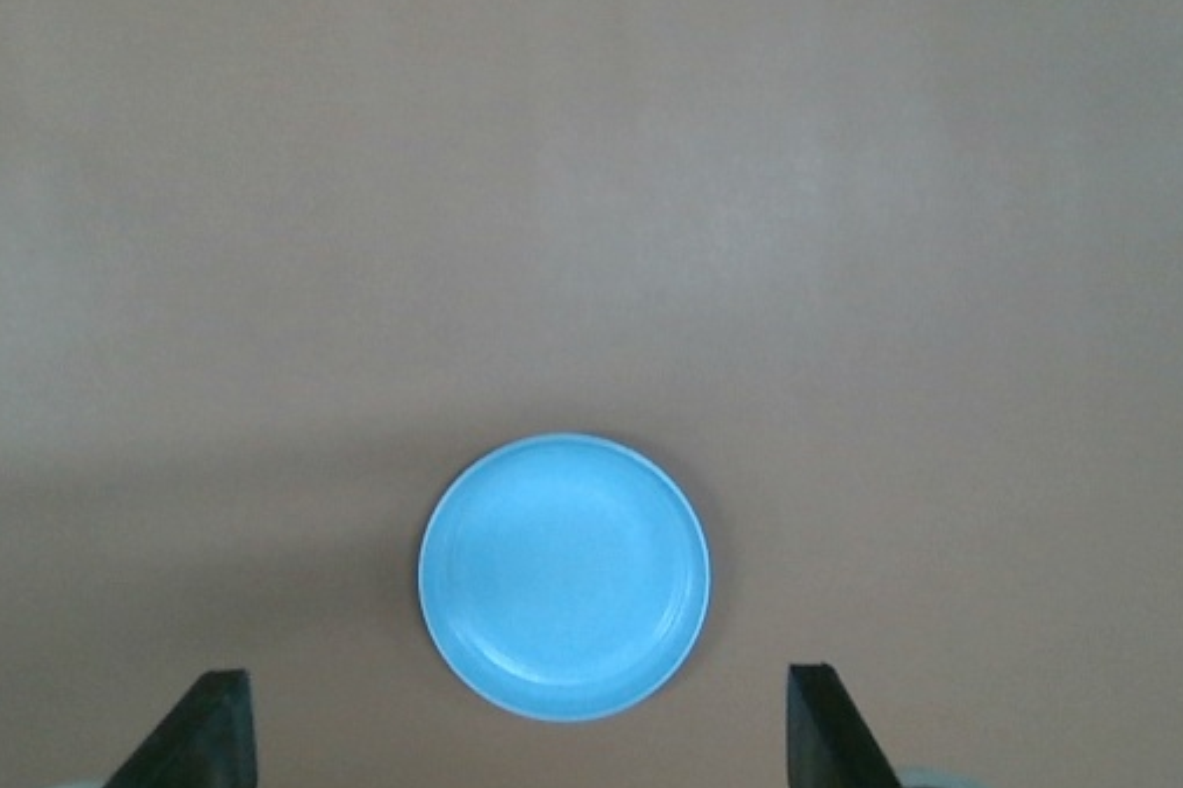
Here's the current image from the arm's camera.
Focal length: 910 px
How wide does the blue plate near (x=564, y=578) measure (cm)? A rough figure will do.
20

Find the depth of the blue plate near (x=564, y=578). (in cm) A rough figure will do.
63

